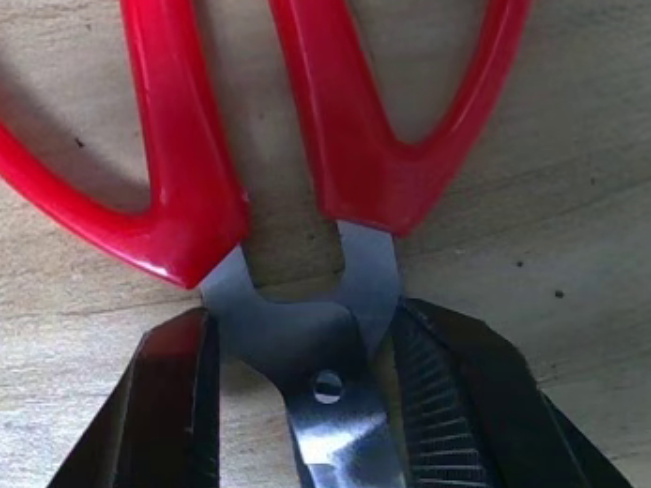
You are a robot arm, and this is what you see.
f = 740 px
I'd like the distance from the camera to the spot at pixel column 438, row 190. Tell me briefly.
Answer: Maybe 4.0 in.
please estimate depth for the spot at pixel column 348, row 207
Answer in a sentence.
Answer: It's about 3.9 in away.
What's the distance from my viewpoint to the spot at pixel column 488, row 72? Tell me briefly.
Answer: 4.1 in from the camera.
How far into the scene is the spot at pixel column 409, row 154, counting from the camera? Tell me briefly.
Answer: 4.0 in from the camera.
I want to know how far the spot at pixel column 612, row 472 is from the camera. Tell me briefly.
Answer: Close to 2.7 in.
How far off is the spot at pixel column 286, row 27 from whoever took this picture? Answer in a sentence.
Answer: Its depth is about 4.0 in.
Between the spot at pixel column 286, row 27 and the spot at pixel column 348, row 207, what's the distance? Answer in a sentence.
Answer: My estimate is 1.0 in.
If I drew a straight line from the spot at pixel column 119, row 30 to the spot at pixel column 488, row 72, how long would it be? Answer in a sentence.
Answer: It comes to 2.0 in.
